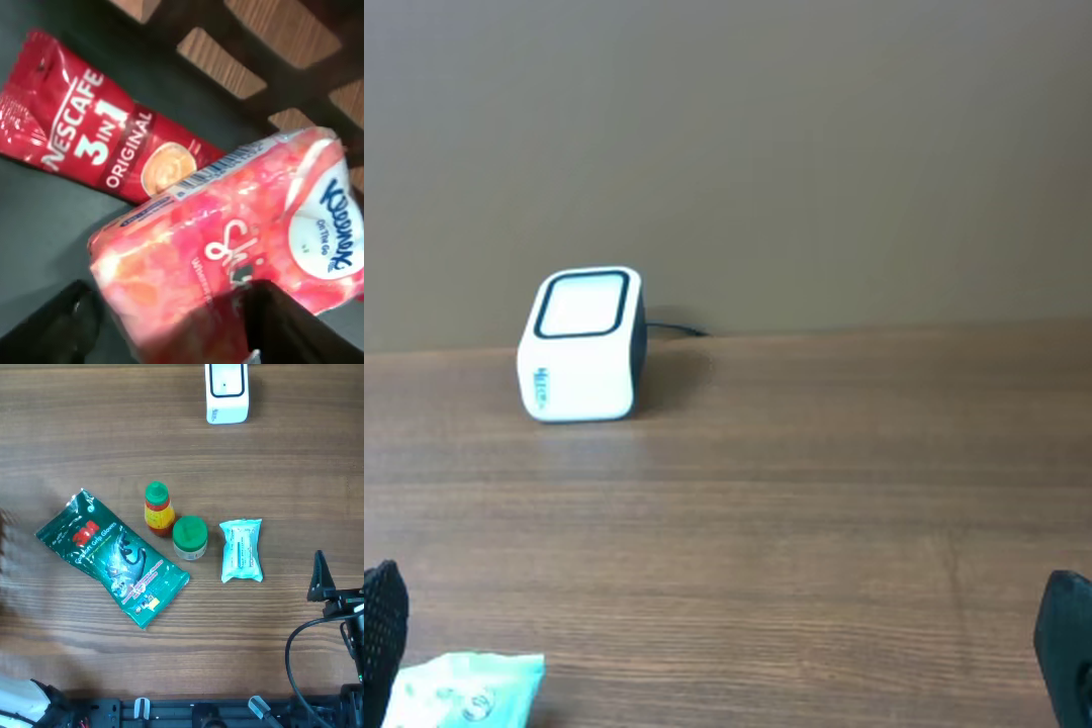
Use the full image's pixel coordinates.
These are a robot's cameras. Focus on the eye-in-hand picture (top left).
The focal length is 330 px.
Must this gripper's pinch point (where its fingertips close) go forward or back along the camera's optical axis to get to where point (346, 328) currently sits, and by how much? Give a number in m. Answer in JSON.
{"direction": "forward", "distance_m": 0.050}

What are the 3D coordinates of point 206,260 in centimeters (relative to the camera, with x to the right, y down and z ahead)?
(0.6, 1.9, 7.9)

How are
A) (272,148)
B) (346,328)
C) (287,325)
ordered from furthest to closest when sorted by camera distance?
(346,328)
(272,148)
(287,325)

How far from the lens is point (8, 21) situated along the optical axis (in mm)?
92

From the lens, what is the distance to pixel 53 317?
6.8cm

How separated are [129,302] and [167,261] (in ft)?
0.042

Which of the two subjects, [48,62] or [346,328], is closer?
[48,62]

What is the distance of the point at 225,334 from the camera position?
82 mm

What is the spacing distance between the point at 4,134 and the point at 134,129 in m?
0.035

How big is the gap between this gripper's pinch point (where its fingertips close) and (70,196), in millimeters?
43

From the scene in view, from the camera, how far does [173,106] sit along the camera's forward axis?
0.365 feet

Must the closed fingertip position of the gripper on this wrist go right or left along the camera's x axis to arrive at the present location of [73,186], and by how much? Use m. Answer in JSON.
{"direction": "left", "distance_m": 0.030}

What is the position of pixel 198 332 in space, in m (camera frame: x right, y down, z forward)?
(0.004, 0.037, 0.080)

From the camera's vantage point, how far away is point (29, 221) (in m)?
0.094

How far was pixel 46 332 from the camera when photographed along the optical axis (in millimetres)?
63

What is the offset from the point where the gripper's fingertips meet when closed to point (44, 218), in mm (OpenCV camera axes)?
(-37, -23, 0)

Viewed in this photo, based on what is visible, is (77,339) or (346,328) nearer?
(77,339)

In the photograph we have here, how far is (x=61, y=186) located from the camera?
9.8 cm

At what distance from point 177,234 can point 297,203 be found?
3.3cm

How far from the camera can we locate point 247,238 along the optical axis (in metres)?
0.083

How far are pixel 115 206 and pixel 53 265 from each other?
2.5 centimetres

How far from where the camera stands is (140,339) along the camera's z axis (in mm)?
77

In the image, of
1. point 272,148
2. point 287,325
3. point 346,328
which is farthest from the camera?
point 346,328

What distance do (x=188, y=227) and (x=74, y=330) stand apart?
0.112 ft

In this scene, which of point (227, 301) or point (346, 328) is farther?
point (346, 328)

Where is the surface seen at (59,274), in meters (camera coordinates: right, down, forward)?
(-0.037, 0.028, 0.097)
